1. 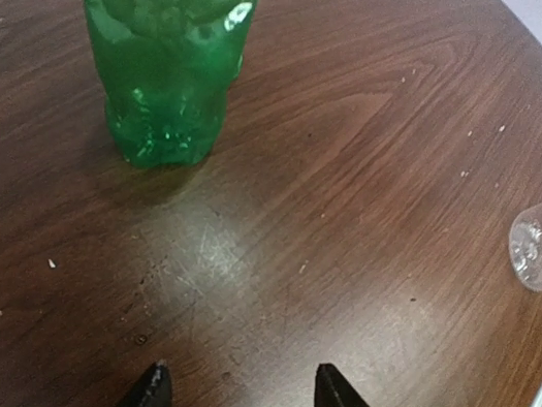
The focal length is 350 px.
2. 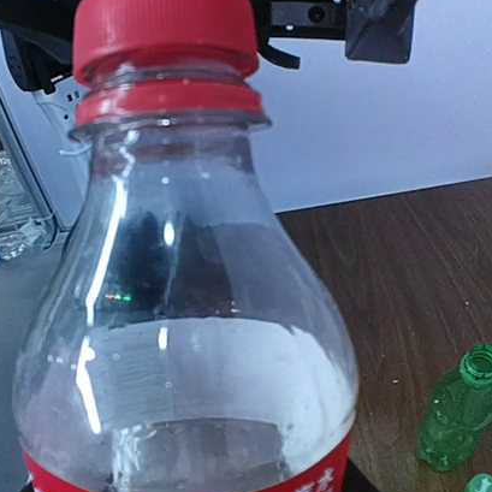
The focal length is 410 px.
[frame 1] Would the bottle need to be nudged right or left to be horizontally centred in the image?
right
